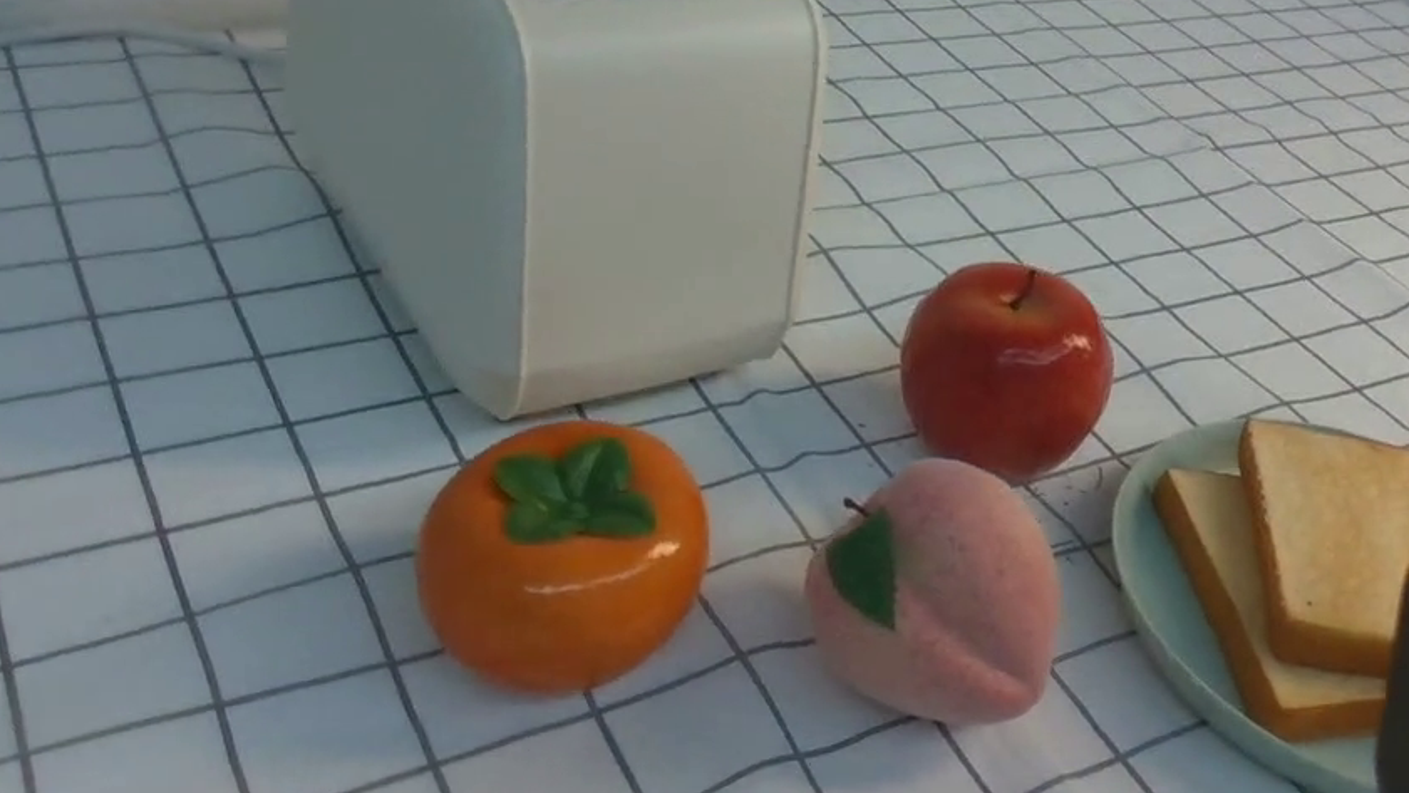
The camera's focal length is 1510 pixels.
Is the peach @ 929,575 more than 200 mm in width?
No.
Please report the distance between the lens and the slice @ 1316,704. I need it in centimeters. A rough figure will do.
Around 50 cm.
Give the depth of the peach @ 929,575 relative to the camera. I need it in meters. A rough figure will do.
Around 0.45 m.
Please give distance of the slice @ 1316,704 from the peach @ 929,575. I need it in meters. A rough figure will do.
Around 0.15 m.
